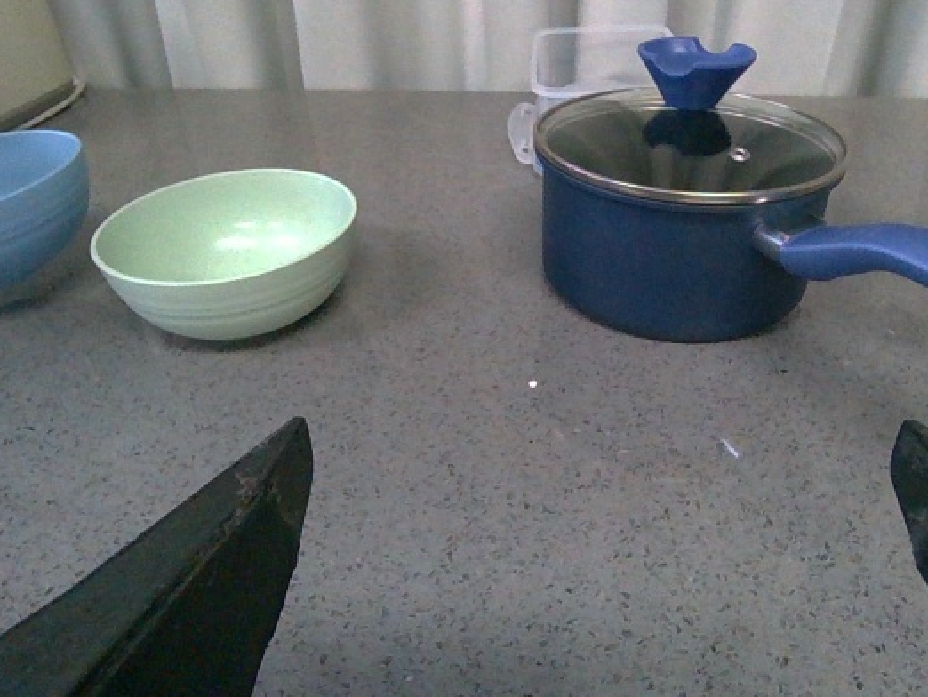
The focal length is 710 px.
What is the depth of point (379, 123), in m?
0.702
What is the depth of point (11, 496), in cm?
29.1
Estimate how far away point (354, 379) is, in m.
0.356
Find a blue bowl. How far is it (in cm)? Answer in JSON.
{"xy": [36, 216], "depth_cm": 36.9}
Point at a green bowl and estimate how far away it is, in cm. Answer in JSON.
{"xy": [221, 256], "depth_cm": 43.1}
